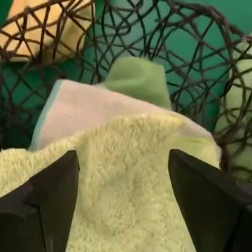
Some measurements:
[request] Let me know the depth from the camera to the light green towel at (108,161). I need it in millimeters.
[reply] 141
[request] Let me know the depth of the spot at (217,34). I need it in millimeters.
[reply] 351
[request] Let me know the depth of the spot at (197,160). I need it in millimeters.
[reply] 94
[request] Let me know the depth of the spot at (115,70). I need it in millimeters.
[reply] 261
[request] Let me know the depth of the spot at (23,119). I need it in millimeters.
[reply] 255
